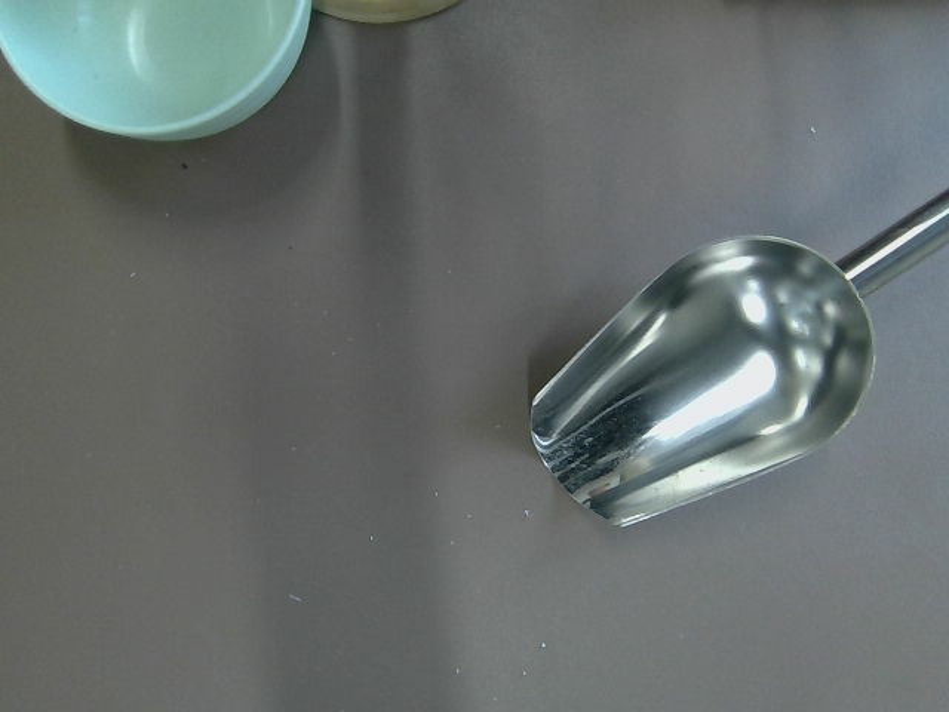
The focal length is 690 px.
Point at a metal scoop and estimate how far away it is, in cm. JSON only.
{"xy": [736, 362], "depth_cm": 29.6}
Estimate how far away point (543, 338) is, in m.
0.32
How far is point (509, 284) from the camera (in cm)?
32.4
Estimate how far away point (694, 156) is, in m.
0.32
